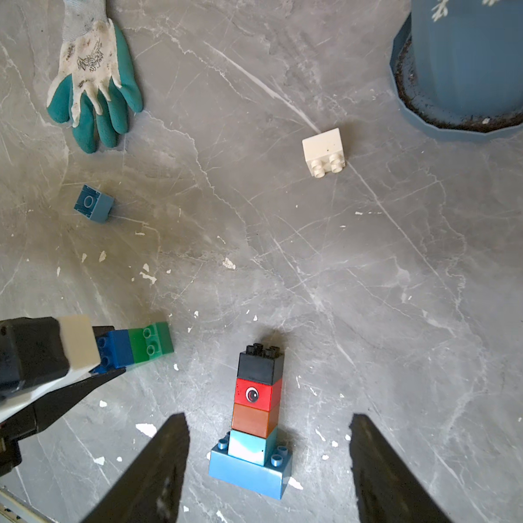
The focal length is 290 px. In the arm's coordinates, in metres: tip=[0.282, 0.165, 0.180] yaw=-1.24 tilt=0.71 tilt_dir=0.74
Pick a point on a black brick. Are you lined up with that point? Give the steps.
Black brick: pixel (260, 364)
Spot straight below the gripper: (328, 361)
Gap right in the picture: about -0.051 m
Gap up in the picture: about -0.001 m
Picture right, in the arm's axes = (cos(yaw), sin(yaw)) = (cos(-1.24), sin(-1.24)) = (0.325, -0.946)
Picture up, in the arm's axes = (-sin(yaw), cos(yaw)) = (0.946, 0.325)
Move = gap right * picture right + gap up * picture up = -0.051 * (0.325, -0.946) + (-0.001) * (0.946, 0.325) = (-0.018, 0.048) m
New position = tip + move = (0.282, 0.165) + (-0.018, 0.048) = (0.264, 0.213) m
Length of the move = sqrt((-0.018)^2 + 0.048^2) = 0.051 m
Lined up (within 0.02 m)? 0.051 >= 0.02, so no
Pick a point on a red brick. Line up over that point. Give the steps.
Red brick: pixel (258, 391)
Spot straight below the gripper: (328, 361)
Gap right in the picture: about -0.053 m
Gap up in the picture: about -0.021 m
Picture right, in the arm's axes = (cos(yaw), sin(yaw)) = (cos(-1.24), sin(-1.24)) = (0.325, -0.946)
Picture up, in the arm's axes = (-sin(yaw), cos(yaw)) = (0.946, 0.325)
Move = gap right * picture right + gap up * picture up = -0.053 * (0.325, -0.946) + (-0.021) * (0.946, 0.325) = (-0.037, 0.043) m
New position = tip + move = (0.282, 0.165) + (-0.037, 0.043) = (0.245, 0.208) m
Length of the move = sqrt((-0.037)^2 + 0.043^2) = 0.057 m
Lined up to begin with (within 0.02 m)? 0.057 >= 0.02, so no
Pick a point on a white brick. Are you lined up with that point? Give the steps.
White brick: pixel (326, 151)
Spot straight below the gripper: (328, 361)
Gap right in the picture: about 0.008 m
Gap up in the picture: about 0.163 m
Picture right, in the arm's axes = (cos(yaw), sin(yaw)) = (cos(-1.24), sin(-1.24)) = (0.325, -0.946)
Picture up, in the arm's axes = (-sin(yaw), cos(yaw)) = (0.946, 0.325)
Move = gap right * picture right + gap up * picture up = 0.008 * (0.325, -0.946) + 0.163 * (0.946, 0.325) = (0.157, 0.045) m
New position = tip + move = (0.282, 0.165) + (0.157, 0.045) = (0.439, 0.210) m
Length of the move = sqrt(0.157^2 + 0.045^2) = 0.163 m
Lined up (within 0.02 m)? 0.163 >= 0.02, so no
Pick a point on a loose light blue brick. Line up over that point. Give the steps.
Loose light blue brick: pixel (93, 204)
Spot straight below the gripper: (328, 361)
Gap right in the picture: about -0.262 m
Gap up in the picture: about 0.155 m
Picture right, in the arm's axes = (cos(yaw), sin(yaw)) = (cos(-1.24), sin(-1.24)) = (0.325, -0.946)
Picture up, in the arm's axes = (-sin(yaw), cos(yaw)) = (0.946, 0.325)
Move = gap right * picture right + gap up * picture up = -0.262 * (0.325, -0.946) + 0.155 * (0.946, 0.325) = (0.061, 0.298) m
New position = tip + move = (0.282, 0.165) + (0.061, 0.298) = (0.343, 0.463) m
Length of the move = sqrt(0.061^2 + 0.298^2) = 0.304 m
Lined up to begin with (within 0.02 m)? 0.304 >= 0.02, so no
